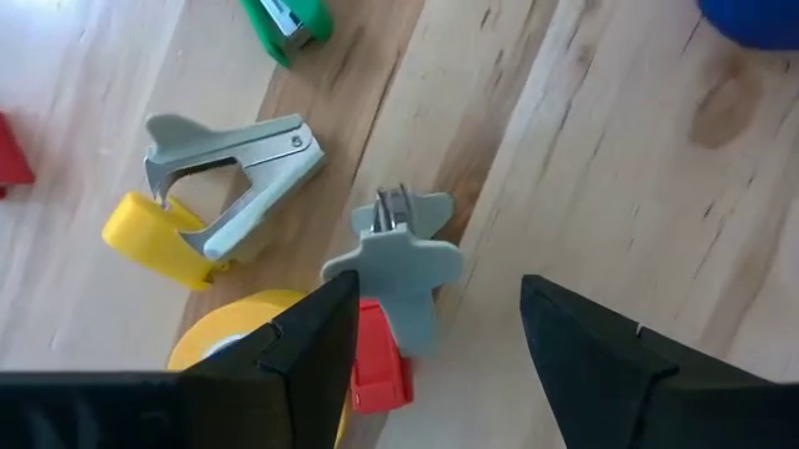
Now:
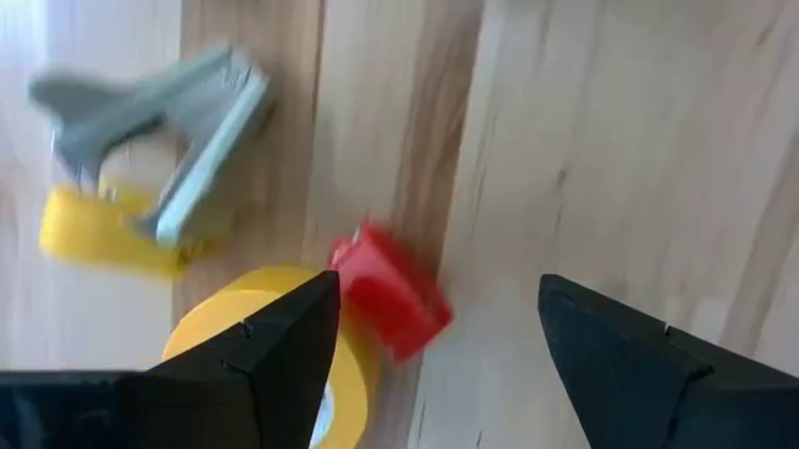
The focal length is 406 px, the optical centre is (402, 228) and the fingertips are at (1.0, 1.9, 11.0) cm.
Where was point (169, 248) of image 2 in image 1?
[210, 262]
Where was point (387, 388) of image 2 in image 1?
[352, 433]
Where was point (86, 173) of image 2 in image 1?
[159, 190]
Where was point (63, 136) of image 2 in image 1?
[154, 157]
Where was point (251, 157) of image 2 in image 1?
[292, 203]
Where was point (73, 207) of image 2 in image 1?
[139, 214]
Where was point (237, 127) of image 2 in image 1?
[294, 179]
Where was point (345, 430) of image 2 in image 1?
out of view
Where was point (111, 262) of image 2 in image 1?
[152, 265]
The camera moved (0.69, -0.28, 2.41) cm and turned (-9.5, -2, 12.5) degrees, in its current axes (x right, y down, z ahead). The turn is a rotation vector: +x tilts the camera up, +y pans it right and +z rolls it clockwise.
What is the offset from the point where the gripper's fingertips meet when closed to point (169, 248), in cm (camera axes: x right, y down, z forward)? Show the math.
Same point in image 1: (210, 262)
Lens distortion: small
With the camera's turn undone = (210, 262) rotated by (9.5, 2, -12.5) degrees = (233, 233)
Shift in x = 233 − 169 = 64 px
Pixels from centre = 233 − 402 = -169 px
Depth = (focal length × move right − pixels from centre × move ahead) ÷ shift = (406 × 0.69 − (-169) × 2.41) ÷ 64 = (280.14 − (-407.29)) ÷ 64 = 687.43 ÷ 64 = 10.7 cm
Right of the camera = (x − centre x) × depth ÷ focal length = (169 − 402) × 10.7 ÷ 406 = -6.1 cm
Down from the camera = (y − centre y) × depth ÷ focal length = (248 − 228) × 10.7 ÷ 406 = 0.5 cm
From the fingertips = (right, down, depth) − fingertips = (-6.1, 0.5, 10.7) − (1.0, 1.9, 11.0) = (-7.1, -1.4, -0.3) cm
Would closing now pinch that exact spot? no
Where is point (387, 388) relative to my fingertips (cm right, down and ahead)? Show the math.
Same point in image 1: (352, 433)
Lens distortion: small
With the camera's turn undone = (352, 433) rotated by (9.5, 2, -12.5) degrees = (404, 358)
Shift in y = 358 − 388 = -30 px
Pixels from centre = 358 − 228 = 130 px
Depth = (focal length × move down − pixels from centre × move ahead) ÷ shift = (406 × (-0.28) − 130 × 2.41) ÷ (-30) = (-113.68 − 313.3) ÷ (-30) = -426.98 ÷ (-30) = 14.2 cm
Right of the camera = (x − centre x) × depth ÷ focal length = (387 − 402) × 14.2 ÷ 406 = -0.5 cm
Down from the camera = (y − centre y) × depth ÷ focal length = (388 − 228) × 14.2 ÷ 406 = 5.6 cm
From the fingertips = (right, down, depth) − fingertips = (-0.5, 5.6, 14.2) − (1.0, 1.9, 11.0) = (-1.5, 3.7, 3.2) cm
Would closing now pinch that exact spot? no
